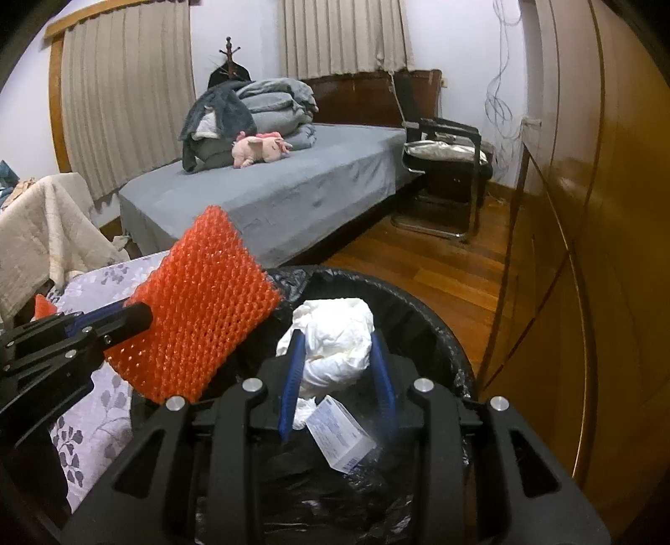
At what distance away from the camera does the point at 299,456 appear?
0.792 feet

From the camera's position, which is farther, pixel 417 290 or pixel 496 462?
pixel 417 290

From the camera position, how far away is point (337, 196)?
112.6 cm

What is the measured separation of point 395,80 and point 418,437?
1.42 meters

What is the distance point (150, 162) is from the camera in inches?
74.37

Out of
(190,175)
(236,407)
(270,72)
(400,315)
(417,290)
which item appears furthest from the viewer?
(270,72)

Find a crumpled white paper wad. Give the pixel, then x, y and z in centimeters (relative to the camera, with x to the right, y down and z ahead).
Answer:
[335, 336], at (-0.1, 2.7, 11.4)

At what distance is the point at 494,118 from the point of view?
1454 millimetres

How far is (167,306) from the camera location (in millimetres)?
143

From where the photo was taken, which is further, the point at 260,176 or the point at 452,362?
the point at 260,176

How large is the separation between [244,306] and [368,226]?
1346 mm

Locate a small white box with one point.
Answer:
[339,436]

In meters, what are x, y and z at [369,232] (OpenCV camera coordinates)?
(0.188, -0.241, 1.441)

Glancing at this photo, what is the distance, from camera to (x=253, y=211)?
813mm

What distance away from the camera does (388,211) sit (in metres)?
1.60

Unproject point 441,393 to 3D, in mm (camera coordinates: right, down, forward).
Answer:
(33, 38, 71)

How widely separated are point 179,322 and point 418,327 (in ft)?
0.76

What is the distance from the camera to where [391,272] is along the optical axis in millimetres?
1156

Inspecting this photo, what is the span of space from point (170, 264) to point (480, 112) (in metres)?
2.25
